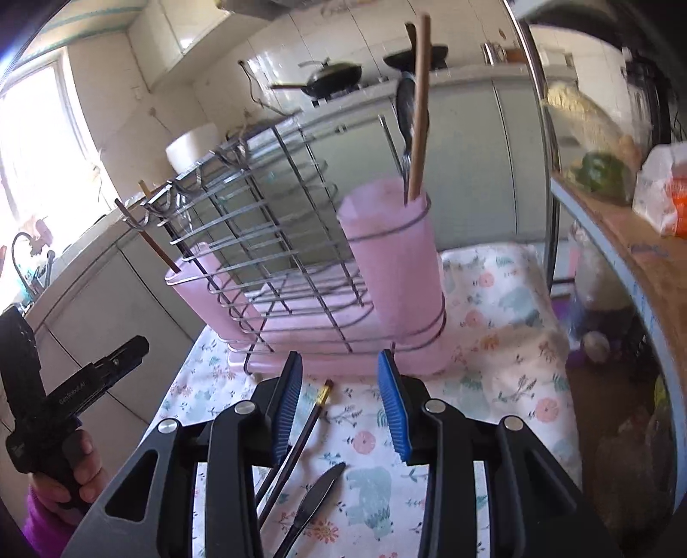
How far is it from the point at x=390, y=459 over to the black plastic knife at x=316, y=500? 7.2 cm
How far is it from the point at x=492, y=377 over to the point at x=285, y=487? 21.0 cm
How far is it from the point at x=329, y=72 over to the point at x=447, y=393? 128.1 cm
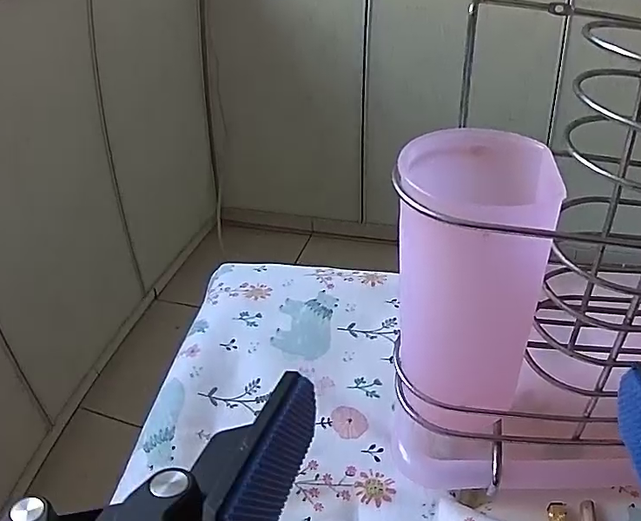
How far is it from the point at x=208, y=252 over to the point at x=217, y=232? 7.8 cm
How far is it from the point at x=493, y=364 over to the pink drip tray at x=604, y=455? 8.0 cm
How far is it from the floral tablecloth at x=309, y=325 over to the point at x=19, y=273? 58.0 cm
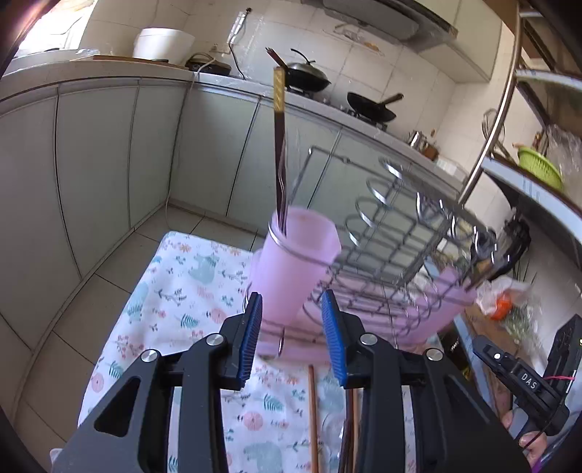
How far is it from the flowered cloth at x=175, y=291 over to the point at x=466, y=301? 36.1 cm
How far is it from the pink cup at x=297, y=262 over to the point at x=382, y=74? 159.9 cm
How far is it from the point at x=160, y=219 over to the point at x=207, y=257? 92.3 cm
